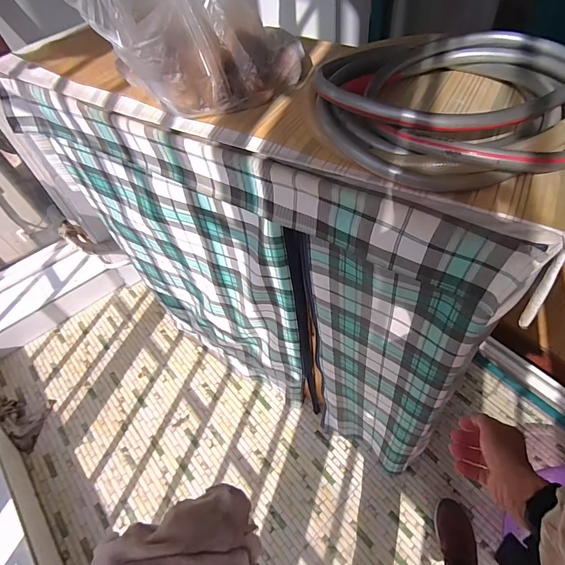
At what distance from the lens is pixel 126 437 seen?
132.0 centimetres

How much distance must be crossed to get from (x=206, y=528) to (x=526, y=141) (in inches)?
18.91

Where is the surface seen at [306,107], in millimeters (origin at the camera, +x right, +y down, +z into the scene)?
(36, -242, 499)

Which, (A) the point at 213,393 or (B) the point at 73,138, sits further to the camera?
(A) the point at 213,393

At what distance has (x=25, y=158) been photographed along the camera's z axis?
1.326m

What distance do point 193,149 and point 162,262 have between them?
51.5cm

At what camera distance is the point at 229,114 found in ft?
1.733

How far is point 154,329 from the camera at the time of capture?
5.087 feet

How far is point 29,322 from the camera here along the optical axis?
1556 millimetres

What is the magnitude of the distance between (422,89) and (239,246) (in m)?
0.405

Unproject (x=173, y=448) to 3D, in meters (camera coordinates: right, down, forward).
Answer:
(-0.346, 0.537, 1.277)

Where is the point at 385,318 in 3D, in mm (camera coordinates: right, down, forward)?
(181, 61, 630)

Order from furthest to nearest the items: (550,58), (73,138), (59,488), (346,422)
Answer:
1. (59,488)
2. (346,422)
3. (73,138)
4. (550,58)

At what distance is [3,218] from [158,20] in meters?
1.932

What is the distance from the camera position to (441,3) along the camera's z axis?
1100 millimetres

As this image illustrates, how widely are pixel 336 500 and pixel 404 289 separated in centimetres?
84.9

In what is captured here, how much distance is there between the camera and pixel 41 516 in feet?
3.942

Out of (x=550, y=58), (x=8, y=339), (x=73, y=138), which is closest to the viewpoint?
(x=550, y=58)

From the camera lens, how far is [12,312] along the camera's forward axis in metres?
1.551

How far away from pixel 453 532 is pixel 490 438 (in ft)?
2.441

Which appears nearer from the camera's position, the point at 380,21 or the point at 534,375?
the point at 380,21

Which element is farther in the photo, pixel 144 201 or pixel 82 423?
pixel 82 423

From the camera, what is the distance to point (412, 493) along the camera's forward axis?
1.095 meters
